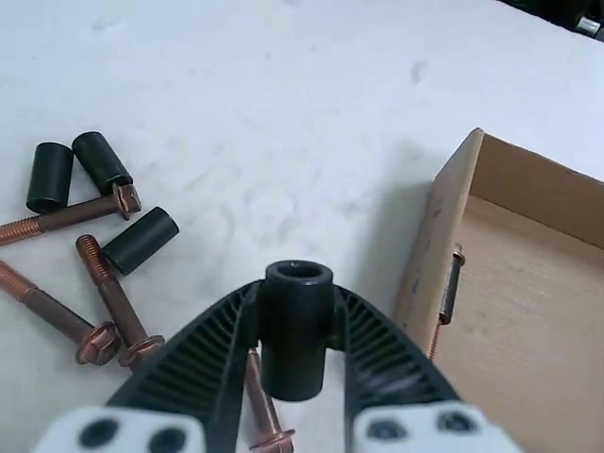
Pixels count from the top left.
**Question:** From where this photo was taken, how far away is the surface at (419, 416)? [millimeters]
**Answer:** 77 millimeters

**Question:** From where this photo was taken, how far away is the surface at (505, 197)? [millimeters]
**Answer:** 259 millimeters

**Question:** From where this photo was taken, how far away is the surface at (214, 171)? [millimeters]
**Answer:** 246 millimeters

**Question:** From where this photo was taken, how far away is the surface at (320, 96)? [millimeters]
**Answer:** 283 millimeters

